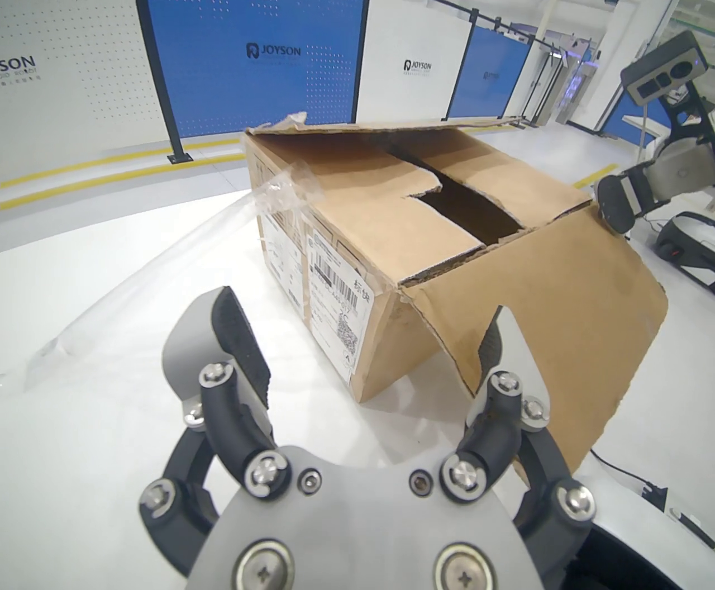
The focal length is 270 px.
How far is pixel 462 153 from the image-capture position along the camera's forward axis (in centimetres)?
34.0

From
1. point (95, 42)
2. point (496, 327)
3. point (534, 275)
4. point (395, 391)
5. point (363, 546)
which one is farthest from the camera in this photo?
point (95, 42)

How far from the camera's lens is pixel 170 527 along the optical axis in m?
0.058

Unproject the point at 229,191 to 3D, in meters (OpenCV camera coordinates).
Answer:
(-0.830, -0.641, 1.614)

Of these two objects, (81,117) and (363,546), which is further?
(81,117)

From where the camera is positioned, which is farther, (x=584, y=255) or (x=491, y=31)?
(x=491, y=31)

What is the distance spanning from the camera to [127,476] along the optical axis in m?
0.192

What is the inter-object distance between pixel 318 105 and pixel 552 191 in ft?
8.103

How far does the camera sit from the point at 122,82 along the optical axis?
140.6cm

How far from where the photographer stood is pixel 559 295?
0.183 m

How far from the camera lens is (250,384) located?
87 mm

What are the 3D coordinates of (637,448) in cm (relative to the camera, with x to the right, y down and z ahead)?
(95.8, 54.2, 84.0)

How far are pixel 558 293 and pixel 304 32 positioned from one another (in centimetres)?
247.1

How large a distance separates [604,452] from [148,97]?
2.857 m

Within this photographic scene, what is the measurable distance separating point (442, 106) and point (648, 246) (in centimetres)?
247.0

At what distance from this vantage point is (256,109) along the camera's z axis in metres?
1.924

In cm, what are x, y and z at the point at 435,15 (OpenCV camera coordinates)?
(63.1, -246.5, 217.4)

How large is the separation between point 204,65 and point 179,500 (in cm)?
232.7

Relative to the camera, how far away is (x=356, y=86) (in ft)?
7.380

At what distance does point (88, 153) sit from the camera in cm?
155.2

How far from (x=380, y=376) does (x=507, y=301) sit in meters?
0.123

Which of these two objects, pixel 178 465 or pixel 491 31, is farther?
pixel 491 31

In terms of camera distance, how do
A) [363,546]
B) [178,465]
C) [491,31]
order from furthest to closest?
1. [491,31]
2. [178,465]
3. [363,546]
